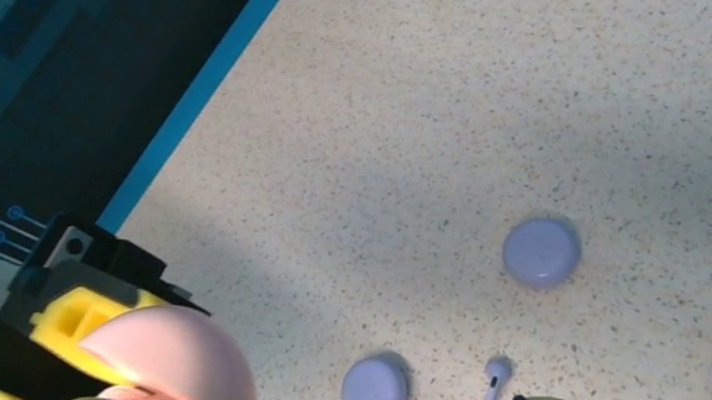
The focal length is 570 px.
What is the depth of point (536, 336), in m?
0.379
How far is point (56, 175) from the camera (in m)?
0.727
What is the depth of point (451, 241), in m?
0.447
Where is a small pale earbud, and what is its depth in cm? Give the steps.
Pixel: (499, 367)
Edges: (498, 356), (498, 397)
Span in pixels = 397 - 356 = 41 px
True span: about 2.6 cm
Depth = focal length * true span / span in pixels = 570 * 2.6 / 41 = 36.1 cm
